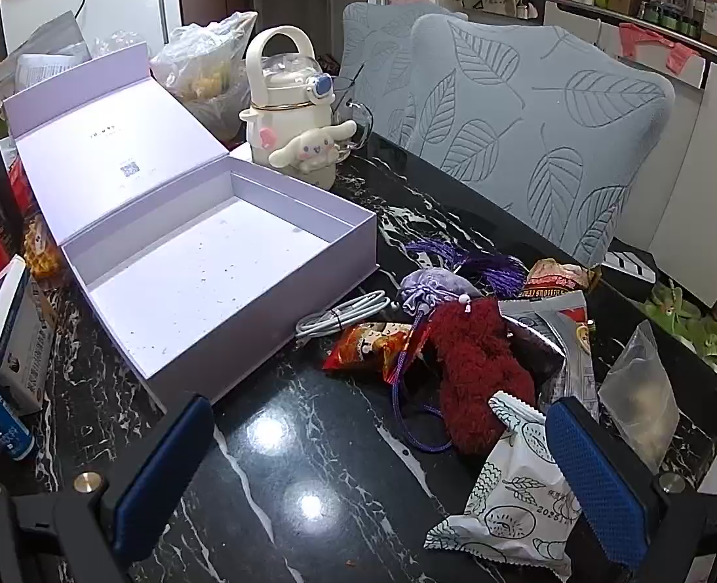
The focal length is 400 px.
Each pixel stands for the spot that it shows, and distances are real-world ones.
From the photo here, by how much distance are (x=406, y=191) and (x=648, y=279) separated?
1.27 m

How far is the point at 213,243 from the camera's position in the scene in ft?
1.30

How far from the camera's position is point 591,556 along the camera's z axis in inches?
6.77

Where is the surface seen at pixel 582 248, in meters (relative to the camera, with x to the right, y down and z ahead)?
(0.297, -0.055, 0.475)

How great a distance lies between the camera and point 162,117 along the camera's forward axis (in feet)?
1.42

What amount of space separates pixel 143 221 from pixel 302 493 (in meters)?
0.32

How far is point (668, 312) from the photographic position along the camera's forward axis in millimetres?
1192

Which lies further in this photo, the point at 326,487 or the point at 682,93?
the point at 682,93

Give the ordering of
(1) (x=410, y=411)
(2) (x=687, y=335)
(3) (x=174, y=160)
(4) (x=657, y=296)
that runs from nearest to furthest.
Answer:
1. (1) (x=410, y=411)
2. (3) (x=174, y=160)
3. (2) (x=687, y=335)
4. (4) (x=657, y=296)

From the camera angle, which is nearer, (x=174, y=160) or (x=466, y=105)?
(x=174, y=160)

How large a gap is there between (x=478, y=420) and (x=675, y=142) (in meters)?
1.53

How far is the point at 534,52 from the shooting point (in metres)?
0.49

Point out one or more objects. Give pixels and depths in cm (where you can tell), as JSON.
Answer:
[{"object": "coiled white cable", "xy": [341, 318]}, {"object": "cream character bottle", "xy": [292, 111], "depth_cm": 37.0}, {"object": "open lilac gift box", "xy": [220, 269], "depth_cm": 36.7}, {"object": "purple tassel", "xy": [482, 265], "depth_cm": 35.1}, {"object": "orange snack wrapper", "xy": [371, 344], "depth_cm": 25.9}, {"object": "dark red fuzzy pouch", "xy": [476, 367], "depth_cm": 21.2}]

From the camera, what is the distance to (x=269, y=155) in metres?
0.37

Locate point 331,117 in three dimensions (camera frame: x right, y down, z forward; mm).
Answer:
(-30, -186, 404)

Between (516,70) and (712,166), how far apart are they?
113.8cm

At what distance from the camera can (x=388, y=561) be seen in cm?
18.7

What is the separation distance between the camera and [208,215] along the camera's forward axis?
43.4 centimetres
